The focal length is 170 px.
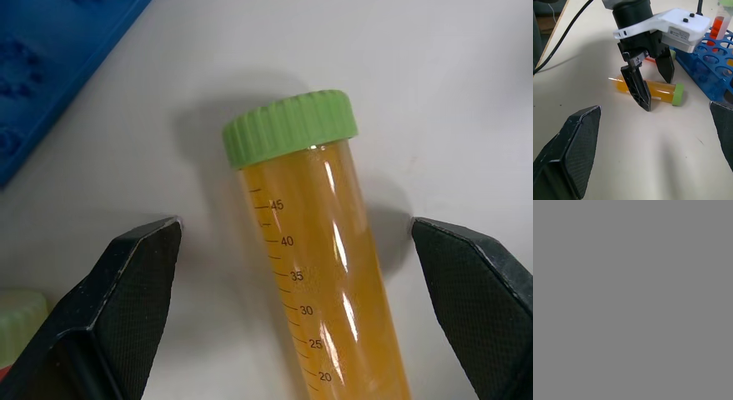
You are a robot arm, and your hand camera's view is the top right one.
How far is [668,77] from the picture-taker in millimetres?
278

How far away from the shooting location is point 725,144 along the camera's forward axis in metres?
0.082

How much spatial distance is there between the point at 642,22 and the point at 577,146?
162 millimetres

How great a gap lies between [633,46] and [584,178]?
169 millimetres

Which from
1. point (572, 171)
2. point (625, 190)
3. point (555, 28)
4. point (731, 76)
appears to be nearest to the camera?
point (572, 171)

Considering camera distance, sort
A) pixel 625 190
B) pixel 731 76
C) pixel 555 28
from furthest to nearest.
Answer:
pixel 555 28 > pixel 731 76 > pixel 625 190

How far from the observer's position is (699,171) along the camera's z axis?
175mm

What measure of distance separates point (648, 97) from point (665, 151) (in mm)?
75

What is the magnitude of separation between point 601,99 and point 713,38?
0.849ft

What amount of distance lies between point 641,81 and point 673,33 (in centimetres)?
7.1

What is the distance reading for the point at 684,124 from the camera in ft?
0.721

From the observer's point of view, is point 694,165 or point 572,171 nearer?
point 572,171

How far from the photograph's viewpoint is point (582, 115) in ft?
0.252

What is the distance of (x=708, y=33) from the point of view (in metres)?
0.340

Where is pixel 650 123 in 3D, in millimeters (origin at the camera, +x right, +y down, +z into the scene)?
(23, 32, 220)

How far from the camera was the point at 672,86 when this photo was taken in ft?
0.814

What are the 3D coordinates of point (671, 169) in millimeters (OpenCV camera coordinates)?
(42, 76, 177)

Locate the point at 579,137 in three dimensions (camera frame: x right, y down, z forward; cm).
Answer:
(-2.2, 1.6, 6.9)

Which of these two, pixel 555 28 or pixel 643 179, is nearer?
pixel 643 179

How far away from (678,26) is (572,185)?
16.9 cm

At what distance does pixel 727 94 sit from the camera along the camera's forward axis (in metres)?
0.238

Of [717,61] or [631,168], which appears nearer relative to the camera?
[631,168]

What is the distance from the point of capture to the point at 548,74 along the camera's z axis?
11.31 inches
